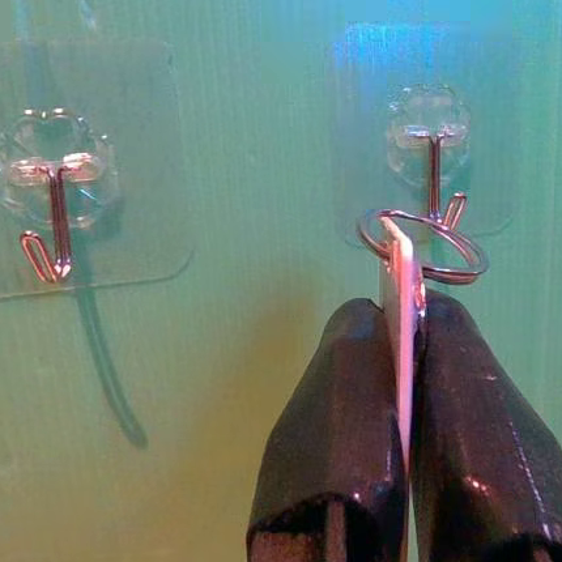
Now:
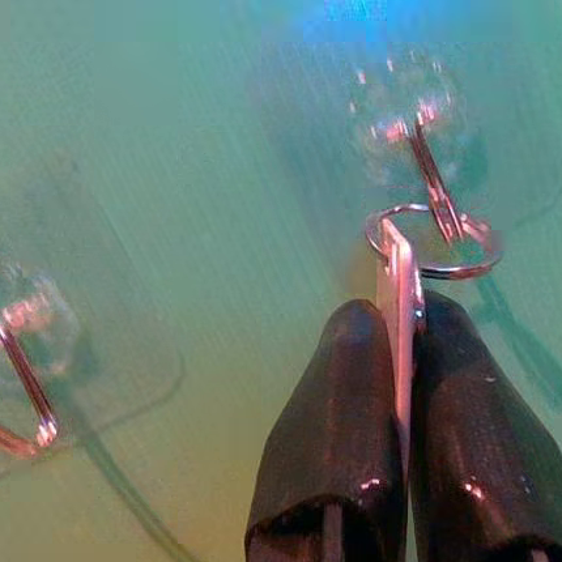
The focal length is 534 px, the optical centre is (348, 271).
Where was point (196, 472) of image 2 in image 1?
[166, 350]
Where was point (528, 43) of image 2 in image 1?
[524, 111]
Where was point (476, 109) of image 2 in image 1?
[476, 142]
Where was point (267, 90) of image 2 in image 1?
[341, 68]
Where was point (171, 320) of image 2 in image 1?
[197, 216]
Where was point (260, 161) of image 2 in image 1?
[316, 118]
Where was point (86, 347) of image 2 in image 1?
[117, 213]
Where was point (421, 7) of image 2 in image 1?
[466, 56]
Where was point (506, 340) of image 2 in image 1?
hidden
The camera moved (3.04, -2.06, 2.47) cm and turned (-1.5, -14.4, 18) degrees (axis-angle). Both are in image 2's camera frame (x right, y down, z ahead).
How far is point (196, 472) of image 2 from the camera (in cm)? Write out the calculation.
Match in image 1: (166, 350)
Lens distortion: small
With the camera's turn undone = (166, 350) rotated by (1.5, 14.4, -18) degrees = (334, 362)
Disparity in x = 334 - 196 = 138 px
Pixels from centre = 334 - 348 = -14 px
Depth = (focal length * move right - pixels from centre * move ahead) / disparity = (534 * 3.04 - (-14) * 2.47) / 138 = (1623.36 - (-34.58)) / 138 = 1657.94 / 138 = 12.0 cm
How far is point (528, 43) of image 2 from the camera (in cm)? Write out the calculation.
Match in image 1: (524, 111)
Lens distortion: small
With the camera's turn undone = (524, 111) rotated by (1.5, 14.4, -18) degrees = (619, 2)
Disparity in x = 619 - 528 = 91 px
Pixels from centre = 619 - 348 = 271 px
Depth = (focal length * move right - pixels from centre * move ahead) / disparity = (534 * 3.04 - 271 * 2.47) / 91 = (1623.36 - 669.37) / 91 = 953.99 / 91 = 10.5 cm
